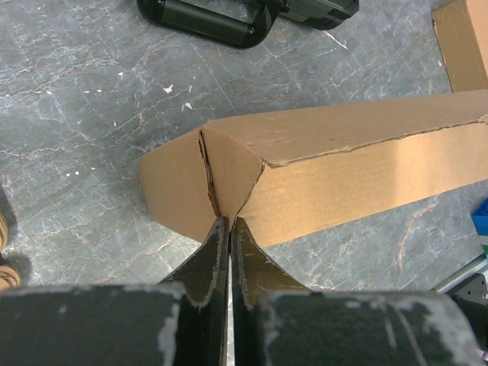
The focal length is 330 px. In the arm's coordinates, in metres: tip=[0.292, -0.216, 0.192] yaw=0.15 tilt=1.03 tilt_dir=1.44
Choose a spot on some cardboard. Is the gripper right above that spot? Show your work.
Cardboard: pixel (363, 169)
Where the gripper would land: (189, 221)
Error right in the image ~ 0.074 m
Error up in the image ~ 0.027 m
Image right, in the arm's axes = (cos(yaw), sin(yaw)) = (cos(0.15), sin(0.15)) = (0.989, 0.149)
Image up, in the arm's axes = (-sin(yaw), cos(yaw)) = (-0.149, 0.989)
Move = error right * image right + error up * image up = 0.074 * (0.989, 0.149) + 0.027 * (-0.149, 0.989) = (0.069, 0.038) m
New position = tip + move = (0.292, -0.216) + (0.069, 0.038) = (0.361, -0.178) m
Length of the move = sqrt(0.069**2 + 0.038**2) = 0.079 m
Lined up (within 0.02 m)? 0.079 >= 0.02, so no
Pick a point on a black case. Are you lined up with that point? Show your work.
Black case: pixel (248, 33)
Where the gripper would land: (189, 221)
Error right in the image ~ 0.092 m
Error up in the image ~ 0.189 m
Image right, in the arm's axes = (cos(yaw), sin(yaw)) = (cos(0.15), sin(0.15)) = (0.989, 0.149)
Image up, in the arm's axes = (-sin(yaw), cos(yaw)) = (-0.149, 0.989)
Move = error right * image right + error up * image up = 0.092 * (0.989, 0.149) + 0.189 * (-0.149, 0.989) = (0.063, 0.201) m
New position = tip + move = (0.292, -0.216) + (0.063, 0.201) = (0.355, -0.015) m
Length of the move = sqrt(0.063**2 + 0.201**2) = 0.211 m
Lined up (within 0.02 m)? 0.211 >= 0.02, so no
